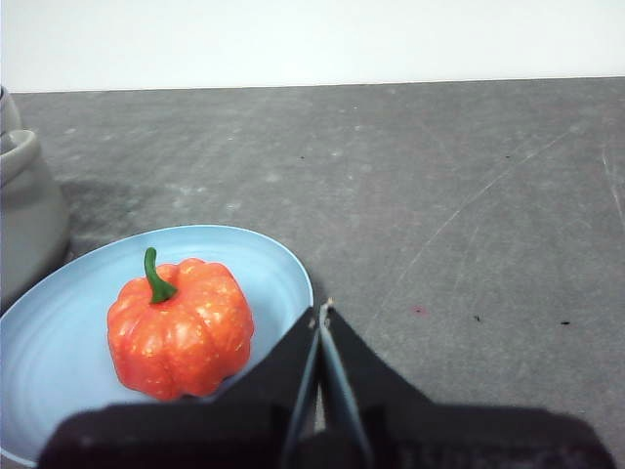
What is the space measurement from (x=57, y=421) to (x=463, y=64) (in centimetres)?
68.4

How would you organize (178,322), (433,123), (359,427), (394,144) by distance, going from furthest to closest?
(433,123)
(394,144)
(178,322)
(359,427)

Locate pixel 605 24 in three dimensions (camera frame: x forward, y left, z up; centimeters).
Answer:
(62.4, -40.6, 29.6)

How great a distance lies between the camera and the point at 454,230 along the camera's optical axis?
36.5 cm

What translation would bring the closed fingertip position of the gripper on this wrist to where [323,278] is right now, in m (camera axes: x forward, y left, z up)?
(0.195, -0.003, -0.008)

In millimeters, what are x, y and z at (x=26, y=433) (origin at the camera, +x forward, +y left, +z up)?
(232, 155, -106)

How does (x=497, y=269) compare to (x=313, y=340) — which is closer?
(x=313, y=340)

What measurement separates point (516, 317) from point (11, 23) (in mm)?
938

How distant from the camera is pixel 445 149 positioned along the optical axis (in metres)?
0.494

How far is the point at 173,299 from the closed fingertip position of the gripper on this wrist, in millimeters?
131

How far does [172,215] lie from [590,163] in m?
0.413

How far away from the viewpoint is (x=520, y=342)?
0.266 meters

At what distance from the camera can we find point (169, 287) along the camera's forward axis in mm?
238

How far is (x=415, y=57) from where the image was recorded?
695 mm

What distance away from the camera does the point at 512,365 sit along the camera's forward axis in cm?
25.3

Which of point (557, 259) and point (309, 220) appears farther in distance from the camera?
point (309, 220)

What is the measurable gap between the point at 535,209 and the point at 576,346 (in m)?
0.152

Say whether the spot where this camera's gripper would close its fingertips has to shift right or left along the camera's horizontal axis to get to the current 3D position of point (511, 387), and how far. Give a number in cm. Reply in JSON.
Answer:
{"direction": "right", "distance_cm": 10.4}

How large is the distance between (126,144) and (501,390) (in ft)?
1.739

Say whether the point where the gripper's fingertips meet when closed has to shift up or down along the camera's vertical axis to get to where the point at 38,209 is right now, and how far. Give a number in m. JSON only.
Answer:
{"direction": "up", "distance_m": 0.042}

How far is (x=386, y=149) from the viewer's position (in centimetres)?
50.7

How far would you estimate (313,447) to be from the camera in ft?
0.289

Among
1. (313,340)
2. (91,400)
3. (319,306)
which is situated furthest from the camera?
(319,306)

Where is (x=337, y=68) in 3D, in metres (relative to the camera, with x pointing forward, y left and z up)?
(0.727, -0.028, 0.271)

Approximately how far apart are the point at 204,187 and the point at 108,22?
1.574ft

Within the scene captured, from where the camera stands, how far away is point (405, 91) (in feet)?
2.224

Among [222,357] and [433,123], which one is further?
[433,123]
